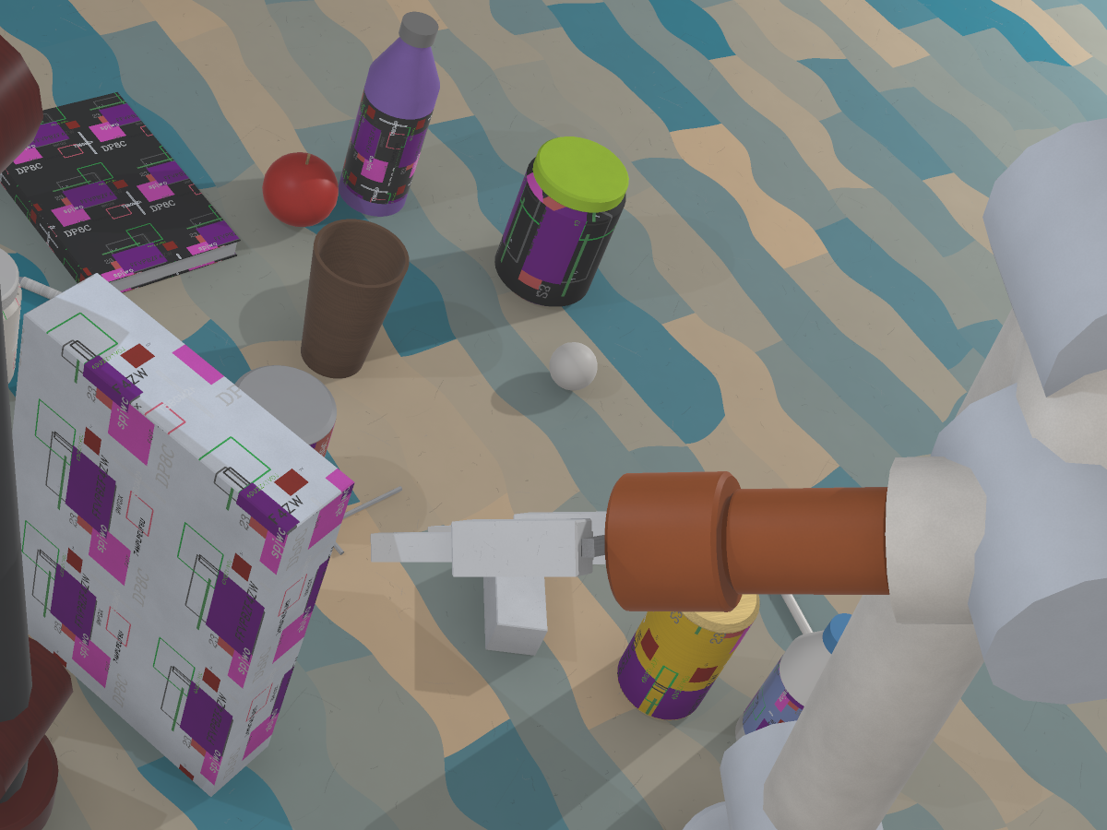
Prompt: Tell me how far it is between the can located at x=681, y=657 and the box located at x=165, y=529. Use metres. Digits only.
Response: 0.39

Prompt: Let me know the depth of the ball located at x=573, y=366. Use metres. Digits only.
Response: 1.41

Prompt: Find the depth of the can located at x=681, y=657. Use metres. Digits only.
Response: 1.19

